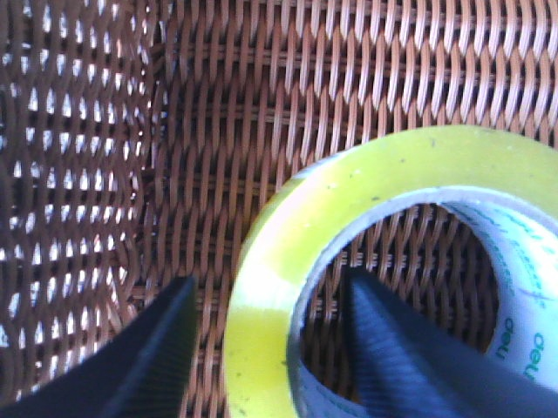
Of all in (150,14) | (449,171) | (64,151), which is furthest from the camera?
(150,14)

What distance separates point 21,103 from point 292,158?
0.285 ft

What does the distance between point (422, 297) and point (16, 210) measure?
0.450 feet

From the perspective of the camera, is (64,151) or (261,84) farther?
(261,84)

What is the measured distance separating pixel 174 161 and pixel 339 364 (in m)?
0.098

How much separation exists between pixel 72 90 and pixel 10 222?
4.2cm

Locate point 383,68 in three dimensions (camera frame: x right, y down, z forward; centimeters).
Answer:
(3.9, -4.5, 16.0)

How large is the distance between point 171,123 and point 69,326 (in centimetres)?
7.6

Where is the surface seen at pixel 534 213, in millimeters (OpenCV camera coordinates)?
(62, 6, 105)

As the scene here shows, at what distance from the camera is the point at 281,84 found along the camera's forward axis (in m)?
0.160

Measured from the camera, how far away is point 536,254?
4.86 inches

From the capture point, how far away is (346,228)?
10.2 centimetres

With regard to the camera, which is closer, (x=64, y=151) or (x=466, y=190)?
(x=466, y=190)

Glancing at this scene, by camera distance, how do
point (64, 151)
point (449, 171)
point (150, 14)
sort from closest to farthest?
point (449, 171) < point (64, 151) < point (150, 14)

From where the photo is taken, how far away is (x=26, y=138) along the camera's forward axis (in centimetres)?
11.6

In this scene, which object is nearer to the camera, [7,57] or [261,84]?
[7,57]

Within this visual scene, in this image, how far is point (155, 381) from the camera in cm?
7.7

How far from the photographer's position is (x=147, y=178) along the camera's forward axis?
0.158 m

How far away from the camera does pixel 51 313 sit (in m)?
0.127

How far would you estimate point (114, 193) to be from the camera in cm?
14.7

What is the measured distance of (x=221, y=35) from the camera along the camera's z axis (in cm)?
16.1

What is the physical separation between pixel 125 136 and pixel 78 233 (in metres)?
0.037

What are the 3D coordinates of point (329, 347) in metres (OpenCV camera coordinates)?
(0.019, 0.060, 0.163)
